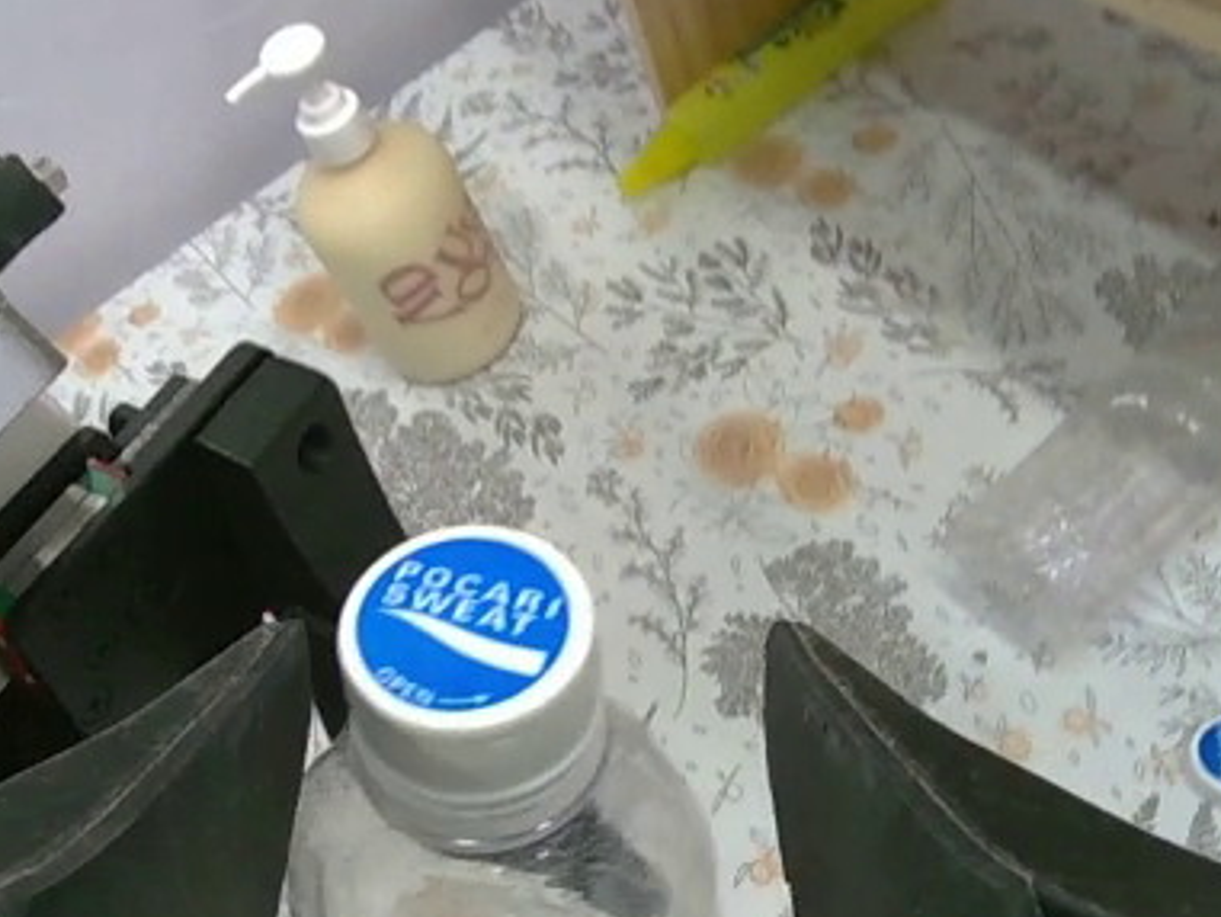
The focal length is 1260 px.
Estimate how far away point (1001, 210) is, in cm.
59.6
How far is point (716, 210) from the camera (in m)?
0.655
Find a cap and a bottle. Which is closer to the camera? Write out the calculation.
Cap: at (469, 662), depth ≈ 13.6 cm
Bottle: at (386, 206), depth ≈ 56.0 cm
Compare the depths: 13.6 < 56.0
Closer to the camera: cap
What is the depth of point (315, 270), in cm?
73.3
